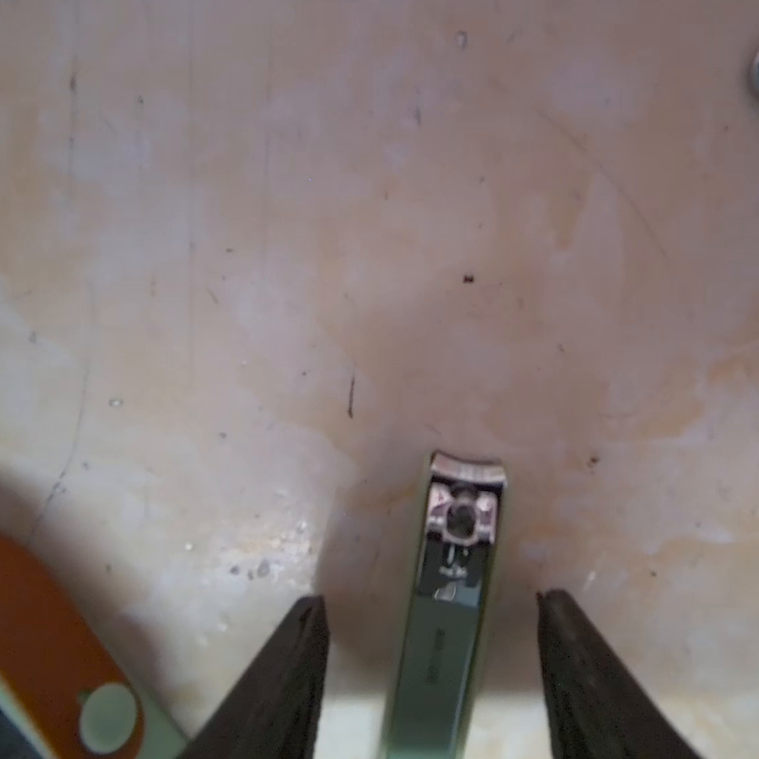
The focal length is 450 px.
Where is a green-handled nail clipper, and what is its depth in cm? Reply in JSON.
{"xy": [449, 650], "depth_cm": 9.7}
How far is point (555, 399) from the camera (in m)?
0.097
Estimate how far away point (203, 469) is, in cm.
9.9
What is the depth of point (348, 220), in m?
0.092
